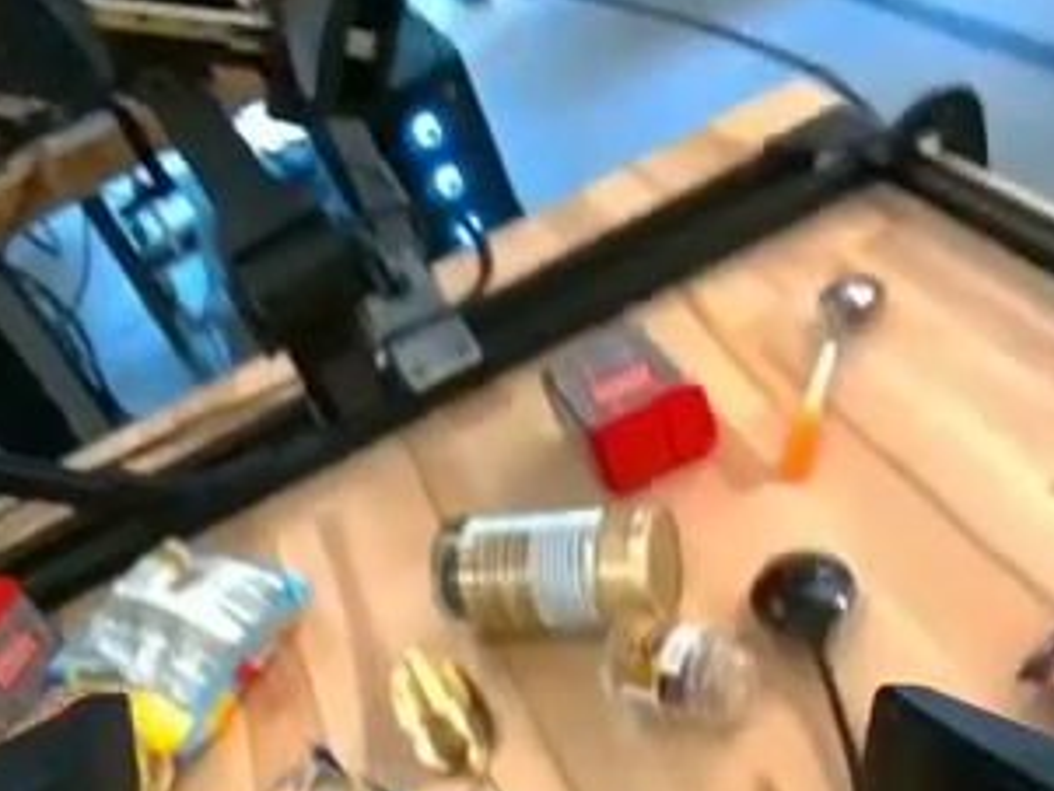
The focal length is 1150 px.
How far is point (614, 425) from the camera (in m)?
0.590
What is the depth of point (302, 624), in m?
0.650
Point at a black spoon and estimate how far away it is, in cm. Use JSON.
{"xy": [803, 586], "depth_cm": 50.9}
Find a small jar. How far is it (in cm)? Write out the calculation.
Pixel: (681, 666)
Edges: (605, 660), (758, 682)
Span in the image = sqrt((758 - 605)^2 + (682 - 660)^2) = 155 px
Physical span: about 6.4 cm
Distance from the camera = focal length * physical span / span in the image = 1150 * 6.4 / 155 = 47.5 cm
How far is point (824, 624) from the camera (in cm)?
48.5
